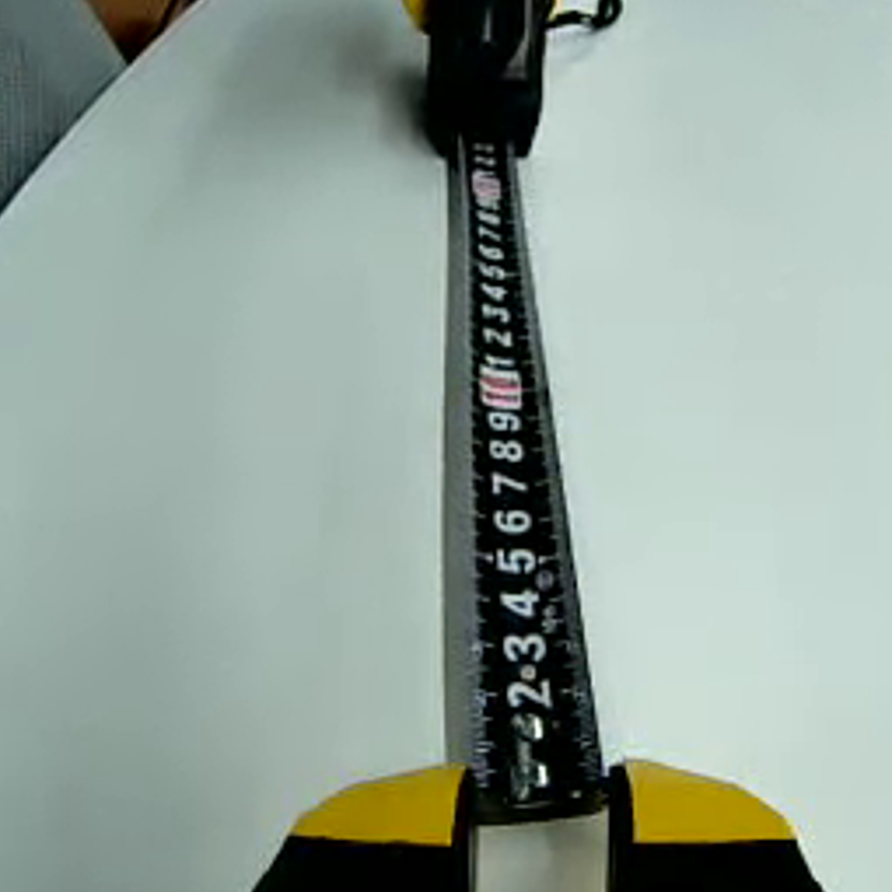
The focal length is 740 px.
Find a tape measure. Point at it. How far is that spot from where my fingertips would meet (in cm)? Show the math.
Where the fingertips would meet: at (567, 738), depth ≈ 12.5 cm
Tape measure: at (529, 708), depth ≈ 12.6 cm
Ahead = object depth - fingertip depth = 12.6 - 12.5 = 0.1 cm
Right of the fingertips ≈ -0.7 cm
Down from the fingertips ≈ -0.6 cm
Total distance = √(ahead² + right² + down²) = √(0.1² + (-0.7)² + (-0.6)²) = 0.9 cm
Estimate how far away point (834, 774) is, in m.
0.13
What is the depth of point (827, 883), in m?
0.12
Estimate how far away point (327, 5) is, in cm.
41.9
